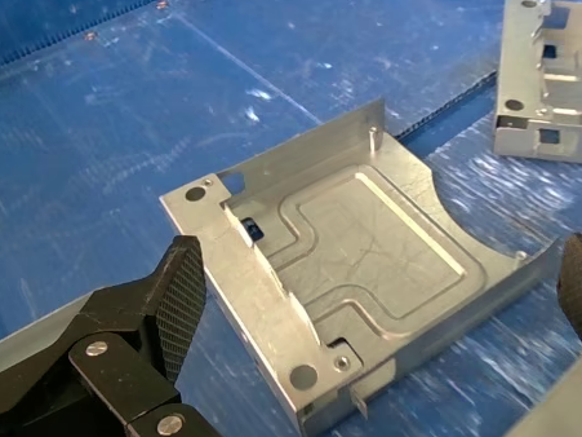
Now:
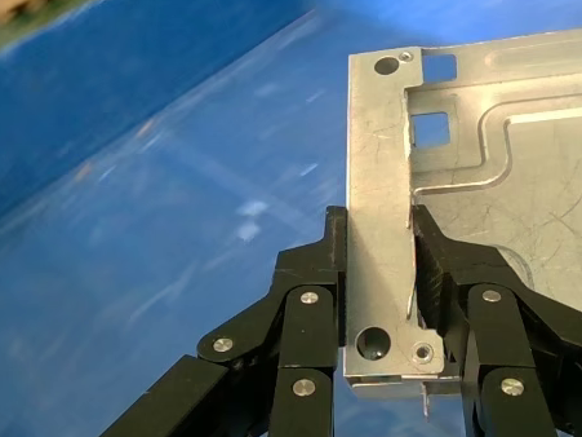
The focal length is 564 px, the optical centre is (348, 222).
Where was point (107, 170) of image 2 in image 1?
[115, 38]
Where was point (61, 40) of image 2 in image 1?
out of view
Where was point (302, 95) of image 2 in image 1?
out of view
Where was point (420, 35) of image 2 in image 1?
out of view
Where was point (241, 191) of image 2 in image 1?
[252, 78]
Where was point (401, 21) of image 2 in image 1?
out of view
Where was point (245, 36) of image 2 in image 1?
out of view
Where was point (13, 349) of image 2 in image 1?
out of view
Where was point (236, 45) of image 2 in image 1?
out of view
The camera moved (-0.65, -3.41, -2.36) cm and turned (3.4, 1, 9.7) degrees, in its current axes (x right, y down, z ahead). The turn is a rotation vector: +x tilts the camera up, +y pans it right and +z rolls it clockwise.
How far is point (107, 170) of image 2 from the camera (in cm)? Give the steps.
Same point in image 1: (115, 38)
Lens distortion: small
Without the rotation = (115, 38) rotated by (-3.4, -1, -9.7) degrees = (82, 115)
Parallax in y = 115 − 170 = -55 px
Pixels from centre = 115 − 222 = -107 px
Depth = (focal length × move down − pixels from centre × move ahead) / parallax = (564 × (-3.41) − (-107) × (-2.36)) / (-55) = (-1923.24 − 252.52) / (-55) = -2175.76 / (-55) = 39.6 cm
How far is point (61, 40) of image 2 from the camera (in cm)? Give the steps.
Same point in image 1: out of view, so can't triangulate
Depth by eye ≈ 36.6 cm
